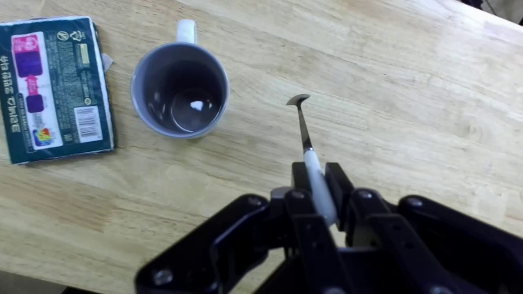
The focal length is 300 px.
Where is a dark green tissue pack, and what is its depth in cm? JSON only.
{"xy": [53, 87], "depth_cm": 33.7}
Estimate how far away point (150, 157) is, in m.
0.379
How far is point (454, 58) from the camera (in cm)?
43.7
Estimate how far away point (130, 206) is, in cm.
37.5
